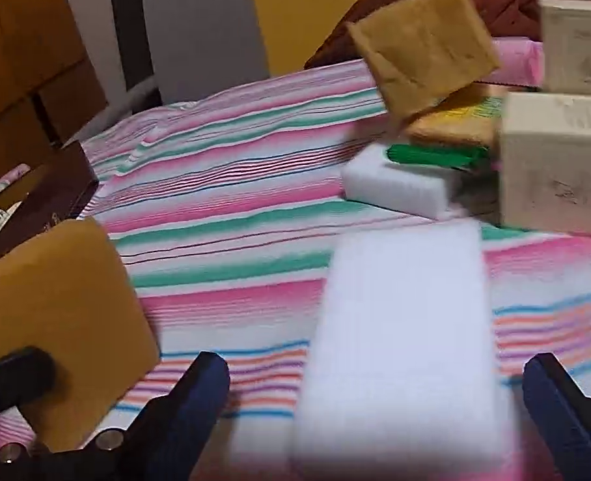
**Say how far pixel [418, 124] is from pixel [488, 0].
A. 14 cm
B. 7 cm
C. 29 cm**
C

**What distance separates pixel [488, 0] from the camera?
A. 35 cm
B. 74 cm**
A

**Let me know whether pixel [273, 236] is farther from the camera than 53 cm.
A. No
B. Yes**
A

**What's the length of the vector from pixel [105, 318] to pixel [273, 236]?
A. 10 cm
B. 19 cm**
A

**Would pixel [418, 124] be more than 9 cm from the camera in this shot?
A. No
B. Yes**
B

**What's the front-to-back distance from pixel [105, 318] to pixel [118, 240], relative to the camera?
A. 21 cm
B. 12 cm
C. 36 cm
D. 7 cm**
B

